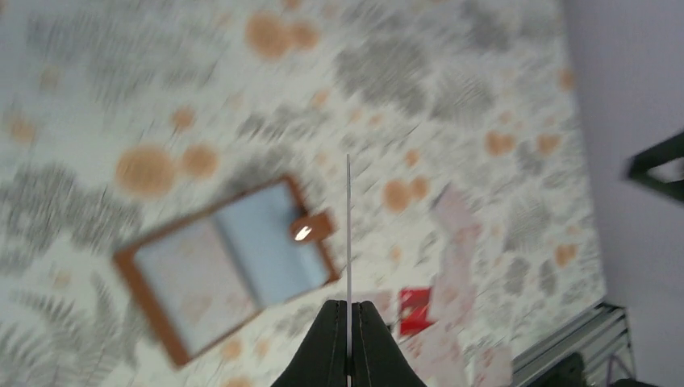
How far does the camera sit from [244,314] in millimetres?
298

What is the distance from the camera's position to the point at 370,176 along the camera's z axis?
0.394 m

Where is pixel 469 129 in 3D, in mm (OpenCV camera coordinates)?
(179, -90, 498)

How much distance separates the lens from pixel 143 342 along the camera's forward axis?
263 mm

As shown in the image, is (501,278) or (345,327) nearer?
(345,327)

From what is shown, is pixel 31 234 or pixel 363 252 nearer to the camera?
pixel 31 234

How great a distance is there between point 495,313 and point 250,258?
0.372 meters

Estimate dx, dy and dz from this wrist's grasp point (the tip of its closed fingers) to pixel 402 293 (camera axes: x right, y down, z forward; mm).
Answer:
(66, 83, 308)

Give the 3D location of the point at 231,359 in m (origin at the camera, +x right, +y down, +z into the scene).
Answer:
(-0.095, 0.142, 0.296)

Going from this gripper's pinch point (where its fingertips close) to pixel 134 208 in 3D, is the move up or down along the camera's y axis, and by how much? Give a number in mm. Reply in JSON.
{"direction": "up", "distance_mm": 22}

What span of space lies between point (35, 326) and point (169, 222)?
10.5 centimetres

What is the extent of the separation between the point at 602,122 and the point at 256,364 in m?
0.781

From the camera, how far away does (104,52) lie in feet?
0.874

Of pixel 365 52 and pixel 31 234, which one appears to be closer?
pixel 31 234

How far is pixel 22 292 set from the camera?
0.752 ft

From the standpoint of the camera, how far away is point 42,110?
24.3 centimetres

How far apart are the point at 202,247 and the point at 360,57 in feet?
0.886

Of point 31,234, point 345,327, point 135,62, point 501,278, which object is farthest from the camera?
point 501,278

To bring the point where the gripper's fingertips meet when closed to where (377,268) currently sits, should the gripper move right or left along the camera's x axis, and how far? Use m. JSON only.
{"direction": "right", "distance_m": 0.035}

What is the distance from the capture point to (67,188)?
24.7 centimetres

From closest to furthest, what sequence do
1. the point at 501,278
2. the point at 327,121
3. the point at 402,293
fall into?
the point at 327,121
the point at 402,293
the point at 501,278

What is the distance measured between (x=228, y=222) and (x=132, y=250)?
7.2cm

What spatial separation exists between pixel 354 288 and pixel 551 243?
408 millimetres

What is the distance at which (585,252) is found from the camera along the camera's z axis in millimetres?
653

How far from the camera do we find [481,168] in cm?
50.4

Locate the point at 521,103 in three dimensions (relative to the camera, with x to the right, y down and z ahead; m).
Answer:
(0.297, -0.148, 0.579)

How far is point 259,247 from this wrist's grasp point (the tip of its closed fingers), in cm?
21.4
